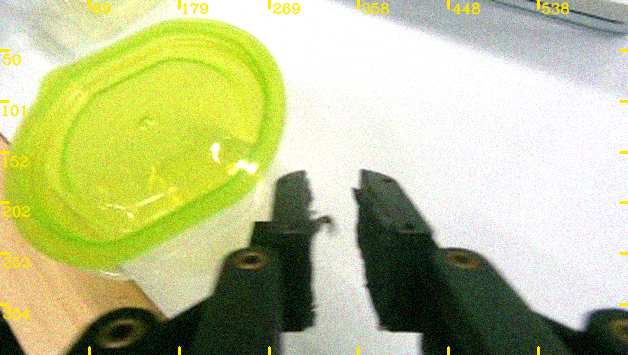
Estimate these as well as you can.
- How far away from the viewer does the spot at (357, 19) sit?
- 23.6 cm
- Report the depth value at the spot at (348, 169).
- 18.3 cm
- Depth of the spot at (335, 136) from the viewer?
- 19.4 cm
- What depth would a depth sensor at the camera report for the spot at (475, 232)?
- 15.8 cm
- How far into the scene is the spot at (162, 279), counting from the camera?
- 17.1 cm
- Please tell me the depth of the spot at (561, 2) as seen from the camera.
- 20.2 cm
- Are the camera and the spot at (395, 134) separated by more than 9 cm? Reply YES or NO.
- YES
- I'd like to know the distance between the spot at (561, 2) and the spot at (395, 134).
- 11.8 cm
